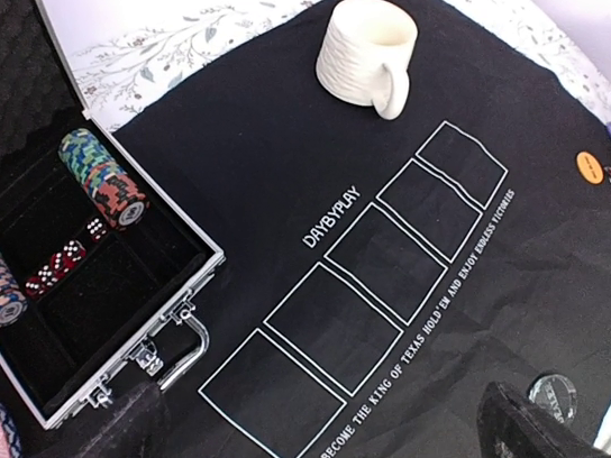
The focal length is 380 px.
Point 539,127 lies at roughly 43.1 centimetres from the camera.
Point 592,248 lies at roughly 36.6 centimetres from the camera.
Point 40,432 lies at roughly 23.7 centimetres from the camera.
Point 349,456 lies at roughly 26.5 centimetres from the camera.
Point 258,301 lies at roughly 30.7 centimetres from the camera.
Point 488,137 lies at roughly 40.8 centimetres from the camera.
